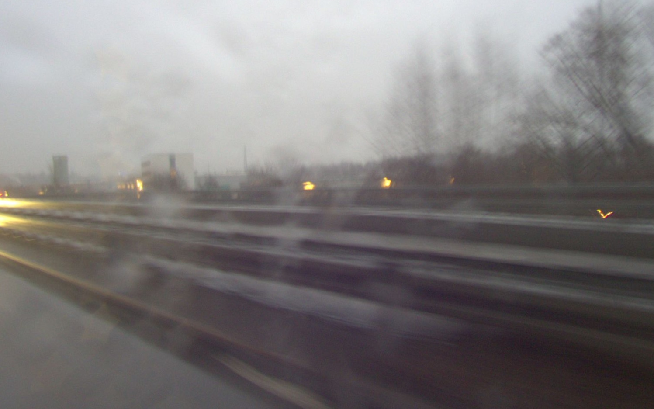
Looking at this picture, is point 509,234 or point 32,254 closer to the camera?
point 509,234

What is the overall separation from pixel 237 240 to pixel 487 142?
1338 centimetres

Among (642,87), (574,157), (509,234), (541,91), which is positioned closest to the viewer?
(509,234)

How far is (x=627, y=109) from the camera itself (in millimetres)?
29382

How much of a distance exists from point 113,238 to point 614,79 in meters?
32.0

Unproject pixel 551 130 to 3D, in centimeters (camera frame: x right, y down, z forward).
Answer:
(1014, -326, 1988)

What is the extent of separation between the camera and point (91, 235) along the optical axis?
26.0ft

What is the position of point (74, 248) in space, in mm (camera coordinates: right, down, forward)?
(-5954, 1012, 10171)

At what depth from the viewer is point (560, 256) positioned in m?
3.02

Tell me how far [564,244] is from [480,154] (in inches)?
822

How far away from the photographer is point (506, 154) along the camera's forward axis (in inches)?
834

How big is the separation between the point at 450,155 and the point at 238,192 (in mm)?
10584

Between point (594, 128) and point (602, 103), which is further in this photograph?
point (594, 128)

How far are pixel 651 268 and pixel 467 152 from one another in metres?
20.6

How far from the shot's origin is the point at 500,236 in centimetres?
321

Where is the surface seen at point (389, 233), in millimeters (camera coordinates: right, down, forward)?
(547, 248, 3852)

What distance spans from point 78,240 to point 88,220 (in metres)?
0.92

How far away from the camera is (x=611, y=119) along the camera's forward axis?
108ft

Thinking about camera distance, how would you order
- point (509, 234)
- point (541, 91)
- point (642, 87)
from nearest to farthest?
1. point (509, 234)
2. point (541, 91)
3. point (642, 87)

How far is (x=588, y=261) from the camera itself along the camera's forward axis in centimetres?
300

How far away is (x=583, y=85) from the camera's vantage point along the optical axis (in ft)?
97.2

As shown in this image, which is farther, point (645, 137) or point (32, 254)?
point (645, 137)

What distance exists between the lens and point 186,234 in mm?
7315
